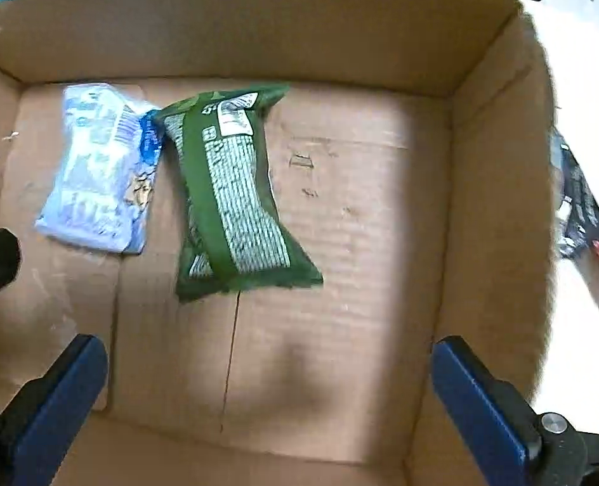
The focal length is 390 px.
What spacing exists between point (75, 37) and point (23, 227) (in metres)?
0.14

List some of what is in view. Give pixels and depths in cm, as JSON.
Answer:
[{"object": "dark packet", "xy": [579, 202], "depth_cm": 22.3}]

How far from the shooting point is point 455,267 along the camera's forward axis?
21.5 centimetres

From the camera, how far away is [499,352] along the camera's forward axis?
15.6 centimetres

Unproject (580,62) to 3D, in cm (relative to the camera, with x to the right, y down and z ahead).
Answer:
(24.0, -14.5, 23.7)

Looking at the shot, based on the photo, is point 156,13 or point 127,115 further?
point 127,115

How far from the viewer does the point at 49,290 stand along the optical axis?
237 millimetres

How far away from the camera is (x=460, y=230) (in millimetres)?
213

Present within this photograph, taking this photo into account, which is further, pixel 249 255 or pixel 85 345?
pixel 249 255

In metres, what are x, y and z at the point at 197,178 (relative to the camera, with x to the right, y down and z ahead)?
(-0.054, -0.034, 0.201)

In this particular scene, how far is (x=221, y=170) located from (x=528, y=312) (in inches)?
6.41

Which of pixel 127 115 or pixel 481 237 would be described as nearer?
pixel 481 237

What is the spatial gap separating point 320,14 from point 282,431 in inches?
9.59

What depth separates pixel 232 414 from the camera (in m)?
0.23

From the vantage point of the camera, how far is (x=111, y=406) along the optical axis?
0.23m

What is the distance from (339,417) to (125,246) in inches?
6.74

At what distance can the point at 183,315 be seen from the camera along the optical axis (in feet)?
0.77

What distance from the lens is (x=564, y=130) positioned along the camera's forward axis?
9.36 inches
